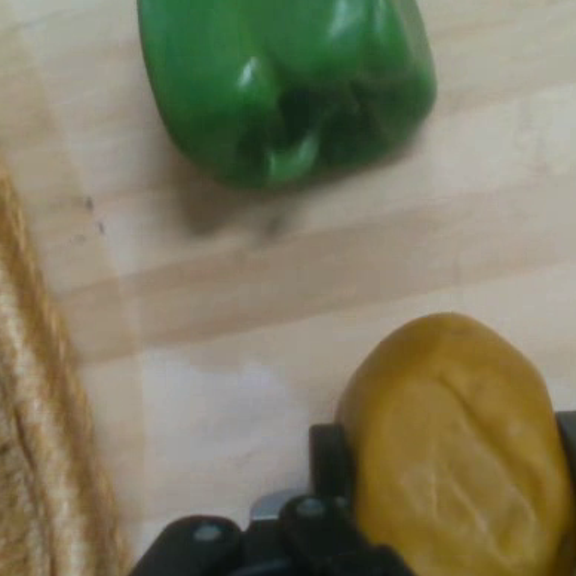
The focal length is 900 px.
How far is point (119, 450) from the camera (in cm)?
26.7
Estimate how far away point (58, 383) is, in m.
0.203
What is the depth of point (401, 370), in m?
0.180
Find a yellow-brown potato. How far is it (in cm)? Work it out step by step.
Pixel: (444, 413)
Opposite edges: (357, 481), (562, 447)
Span in pixels = sqrt((562 - 357)^2 + (481 - 447)^2) = 208 px
Physical span: about 3.9 cm
Depth = focal length * physical span / span in pixels = 900 * 3.9 / 208 = 16.9 cm
